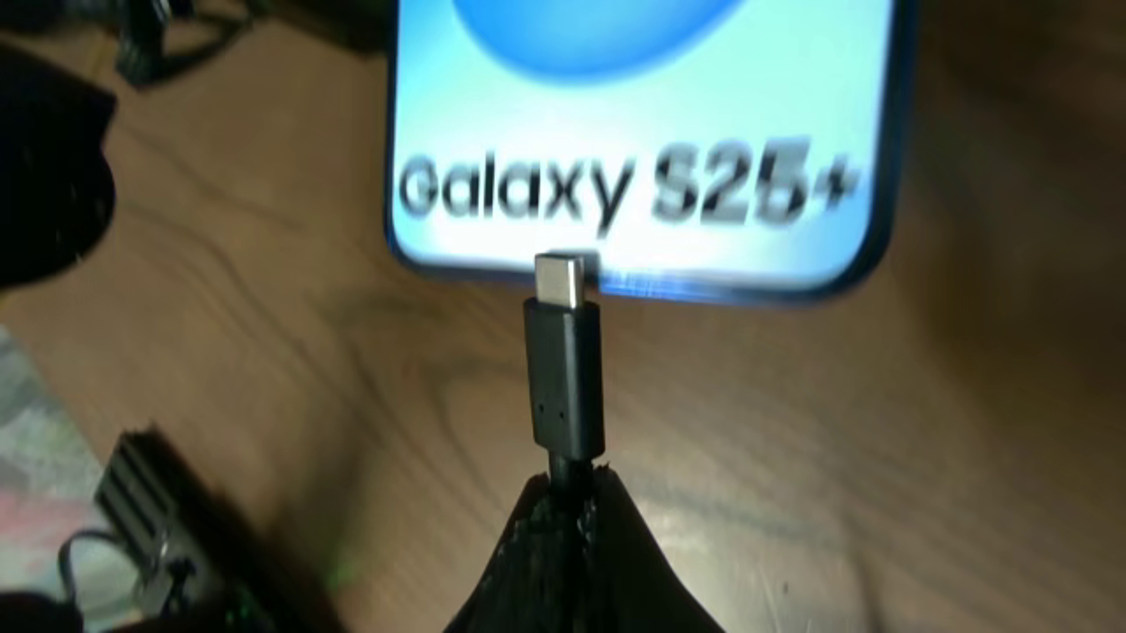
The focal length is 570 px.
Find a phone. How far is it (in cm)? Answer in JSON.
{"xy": [658, 134], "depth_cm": 7.2}
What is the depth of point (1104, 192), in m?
0.195
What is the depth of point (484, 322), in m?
0.310
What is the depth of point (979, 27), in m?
0.221
